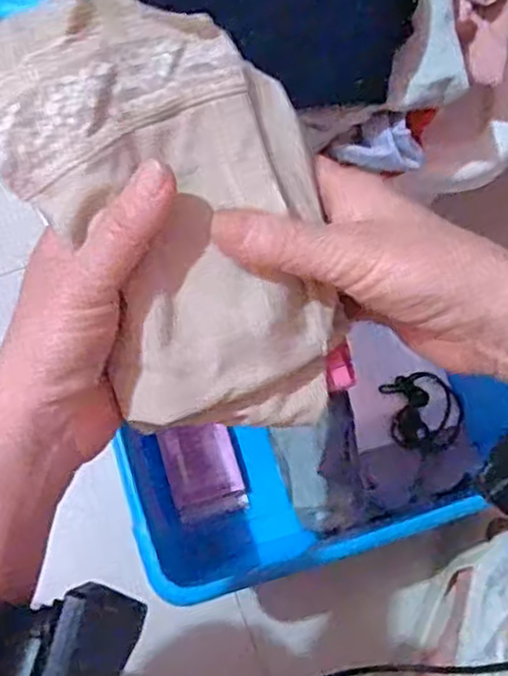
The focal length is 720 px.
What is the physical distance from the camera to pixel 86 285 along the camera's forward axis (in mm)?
269

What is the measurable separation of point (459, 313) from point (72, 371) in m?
0.150

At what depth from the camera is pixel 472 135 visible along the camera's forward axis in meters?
0.550

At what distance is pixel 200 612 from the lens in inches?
27.45

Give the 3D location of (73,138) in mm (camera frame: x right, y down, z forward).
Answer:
(-69, -77, 273)

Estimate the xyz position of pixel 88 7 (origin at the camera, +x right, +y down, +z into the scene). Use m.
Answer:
(-0.066, -0.131, 0.282)

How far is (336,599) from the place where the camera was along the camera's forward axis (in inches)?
27.88

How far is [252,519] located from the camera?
710mm

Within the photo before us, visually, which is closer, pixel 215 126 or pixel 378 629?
pixel 215 126

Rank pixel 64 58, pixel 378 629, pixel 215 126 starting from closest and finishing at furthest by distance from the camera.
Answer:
1. pixel 64 58
2. pixel 215 126
3. pixel 378 629

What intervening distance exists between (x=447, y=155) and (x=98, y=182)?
35.2cm

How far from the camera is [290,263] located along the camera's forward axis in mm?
284

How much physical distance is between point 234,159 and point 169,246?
4.5cm

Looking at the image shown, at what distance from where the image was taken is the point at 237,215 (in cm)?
28.6

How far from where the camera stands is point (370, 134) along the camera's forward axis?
47.1cm

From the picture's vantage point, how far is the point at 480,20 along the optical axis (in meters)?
0.513

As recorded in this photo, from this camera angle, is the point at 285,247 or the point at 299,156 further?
the point at 299,156

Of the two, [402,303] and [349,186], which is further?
[349,186]

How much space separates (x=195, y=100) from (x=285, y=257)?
0.245 ft

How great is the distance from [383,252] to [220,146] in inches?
3.17

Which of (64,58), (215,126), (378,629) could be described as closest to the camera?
(64,58)

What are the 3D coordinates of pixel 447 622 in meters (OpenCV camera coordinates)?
(0.177, 0.262, 0.676)
